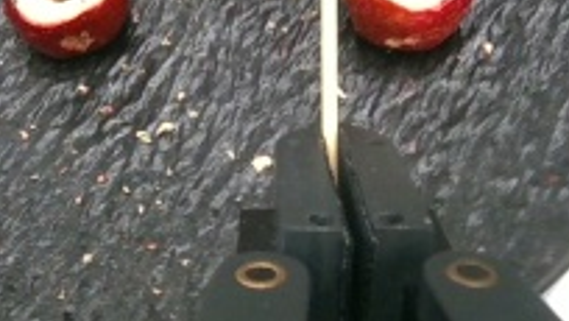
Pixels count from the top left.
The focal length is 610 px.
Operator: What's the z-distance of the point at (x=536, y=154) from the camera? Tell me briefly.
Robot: Somewhere near 14.1 cm.
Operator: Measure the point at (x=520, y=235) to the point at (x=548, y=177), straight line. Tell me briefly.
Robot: I'd say 1.6 cm.
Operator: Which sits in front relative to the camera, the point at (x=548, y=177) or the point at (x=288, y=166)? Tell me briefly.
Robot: The point at (x=288, y=166) is in front.
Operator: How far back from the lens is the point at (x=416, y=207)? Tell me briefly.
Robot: About 7.6 cm.
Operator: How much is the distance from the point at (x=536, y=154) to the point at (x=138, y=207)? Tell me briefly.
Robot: Looks like 9.3 cm.
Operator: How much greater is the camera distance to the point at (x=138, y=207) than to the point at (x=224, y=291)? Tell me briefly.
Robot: About 7.3 cm further away.
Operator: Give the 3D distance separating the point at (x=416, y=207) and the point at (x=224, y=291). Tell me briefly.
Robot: roughly 2.7 cm
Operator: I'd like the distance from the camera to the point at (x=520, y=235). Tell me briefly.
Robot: 13.2 cm from the camera.
